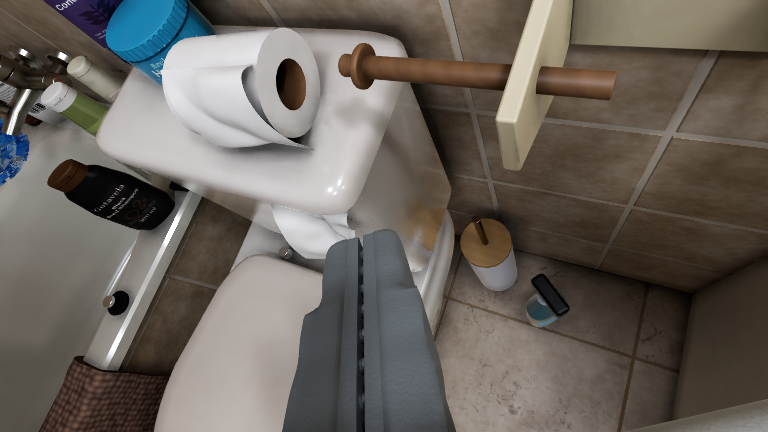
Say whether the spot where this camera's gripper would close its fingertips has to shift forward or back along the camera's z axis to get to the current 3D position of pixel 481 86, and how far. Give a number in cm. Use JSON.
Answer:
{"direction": "forward", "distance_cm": 9.6}

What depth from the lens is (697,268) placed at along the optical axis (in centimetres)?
70.7

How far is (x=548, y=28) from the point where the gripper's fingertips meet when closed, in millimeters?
161

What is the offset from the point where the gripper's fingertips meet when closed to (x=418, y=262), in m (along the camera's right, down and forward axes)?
(0.055, 0.060, 0.446)

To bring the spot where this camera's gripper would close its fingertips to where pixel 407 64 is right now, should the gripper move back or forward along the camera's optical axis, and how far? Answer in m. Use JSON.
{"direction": "forward", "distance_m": 0.111}

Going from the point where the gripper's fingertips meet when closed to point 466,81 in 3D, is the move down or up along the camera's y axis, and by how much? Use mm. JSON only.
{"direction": "up", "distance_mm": 87}

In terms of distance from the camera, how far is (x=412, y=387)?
6.9 centimetres

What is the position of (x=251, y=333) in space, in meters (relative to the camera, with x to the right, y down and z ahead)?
(-0.216, 0.191, 0.666)

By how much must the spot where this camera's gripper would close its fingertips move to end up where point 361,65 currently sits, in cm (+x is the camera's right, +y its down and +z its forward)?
(-1.0, -10.7, 12.5)

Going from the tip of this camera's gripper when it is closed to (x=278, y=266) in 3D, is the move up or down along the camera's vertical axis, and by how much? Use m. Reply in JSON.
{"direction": "down", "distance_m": 0.079}

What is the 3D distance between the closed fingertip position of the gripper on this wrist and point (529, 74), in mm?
125

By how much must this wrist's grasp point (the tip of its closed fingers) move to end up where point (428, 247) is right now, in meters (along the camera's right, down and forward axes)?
(0.071, 0.040, 0.462)

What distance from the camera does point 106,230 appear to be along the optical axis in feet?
4.08

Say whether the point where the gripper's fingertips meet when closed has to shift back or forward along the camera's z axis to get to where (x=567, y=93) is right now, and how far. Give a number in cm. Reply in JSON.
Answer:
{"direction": "forward", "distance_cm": 7.5}

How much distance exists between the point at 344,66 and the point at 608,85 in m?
0.16

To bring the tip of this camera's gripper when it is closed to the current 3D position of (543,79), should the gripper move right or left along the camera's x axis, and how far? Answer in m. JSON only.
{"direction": "right", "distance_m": 0.092}

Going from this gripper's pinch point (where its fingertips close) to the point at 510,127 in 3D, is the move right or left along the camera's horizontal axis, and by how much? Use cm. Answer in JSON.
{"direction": "right", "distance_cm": 6.8}

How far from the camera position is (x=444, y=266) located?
681 mm
